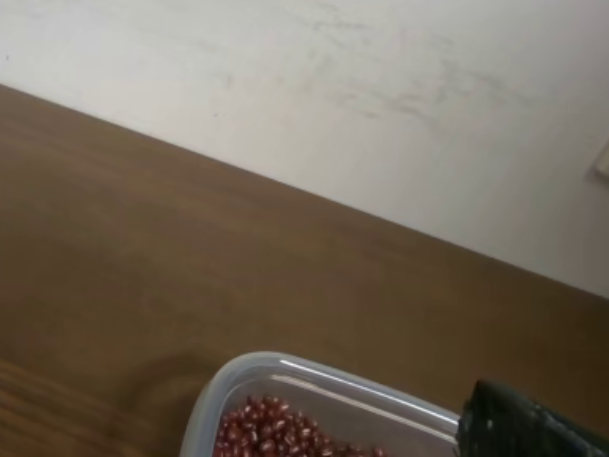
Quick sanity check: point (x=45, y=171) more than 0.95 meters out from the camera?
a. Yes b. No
b. No
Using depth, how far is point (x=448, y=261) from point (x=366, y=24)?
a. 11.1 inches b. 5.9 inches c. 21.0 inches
a. 11.1 inches
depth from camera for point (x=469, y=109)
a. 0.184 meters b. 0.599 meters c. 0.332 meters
b. 0.599 meters
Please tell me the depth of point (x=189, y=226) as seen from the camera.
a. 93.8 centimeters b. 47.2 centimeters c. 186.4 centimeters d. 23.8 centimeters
b. 47.2 centimeters
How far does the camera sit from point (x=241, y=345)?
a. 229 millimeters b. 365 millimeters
b. 365 millimeters
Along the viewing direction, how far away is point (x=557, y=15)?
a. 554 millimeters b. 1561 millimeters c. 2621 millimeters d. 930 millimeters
a. 554 millimeters
